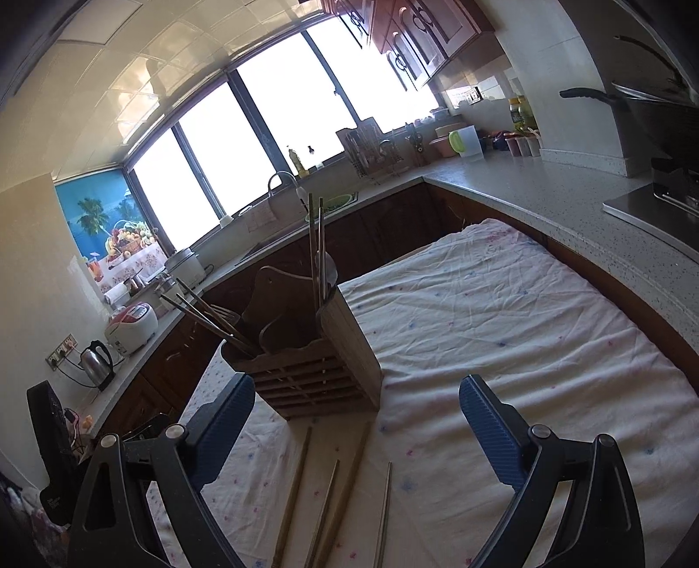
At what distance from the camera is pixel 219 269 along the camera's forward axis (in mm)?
1799

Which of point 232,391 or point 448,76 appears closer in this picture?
point 232,391

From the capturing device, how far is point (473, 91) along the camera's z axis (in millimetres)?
1080

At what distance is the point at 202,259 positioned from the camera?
1.972 m

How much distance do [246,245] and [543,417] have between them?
2.058 metres

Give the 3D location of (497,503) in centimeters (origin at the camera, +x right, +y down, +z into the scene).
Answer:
(11.1, 15.9, 14.3)

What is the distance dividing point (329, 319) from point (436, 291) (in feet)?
0.792

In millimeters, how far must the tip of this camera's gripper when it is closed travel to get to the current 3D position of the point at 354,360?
146

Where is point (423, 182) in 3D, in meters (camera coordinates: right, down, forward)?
(0.329, -0.565, 1.181)

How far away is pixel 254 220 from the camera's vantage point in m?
1.807

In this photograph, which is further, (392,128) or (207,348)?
(392,128)

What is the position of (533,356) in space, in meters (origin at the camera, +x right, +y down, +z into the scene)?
(0.191, 0.061, 0.238)

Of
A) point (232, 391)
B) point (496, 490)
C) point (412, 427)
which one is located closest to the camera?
point (232, 391)

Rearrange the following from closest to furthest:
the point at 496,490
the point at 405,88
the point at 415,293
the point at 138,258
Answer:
1. the point at 496,490
2. the point at 415,293
3. the point at 405,88
4. the point at 138,258

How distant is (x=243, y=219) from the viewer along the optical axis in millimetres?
1827

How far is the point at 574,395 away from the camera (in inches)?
6.93

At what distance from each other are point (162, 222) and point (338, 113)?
6.001ft

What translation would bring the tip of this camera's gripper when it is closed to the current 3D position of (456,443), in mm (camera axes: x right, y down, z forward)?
(92, 96, 82)

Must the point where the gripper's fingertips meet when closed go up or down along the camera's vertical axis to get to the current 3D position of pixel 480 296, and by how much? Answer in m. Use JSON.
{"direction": "up", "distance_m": 0.042}

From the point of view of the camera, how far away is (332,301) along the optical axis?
0.263 metres

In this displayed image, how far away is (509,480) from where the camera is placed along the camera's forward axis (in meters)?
0.059

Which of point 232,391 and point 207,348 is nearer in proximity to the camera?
point 232,391

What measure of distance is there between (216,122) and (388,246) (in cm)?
175.0

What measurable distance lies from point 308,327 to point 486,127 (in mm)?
1599

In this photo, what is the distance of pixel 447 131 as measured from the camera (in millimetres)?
1342

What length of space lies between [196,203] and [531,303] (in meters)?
2.419

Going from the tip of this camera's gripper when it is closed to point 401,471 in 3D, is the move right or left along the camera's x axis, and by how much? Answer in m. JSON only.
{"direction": "right", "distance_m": 0.042}
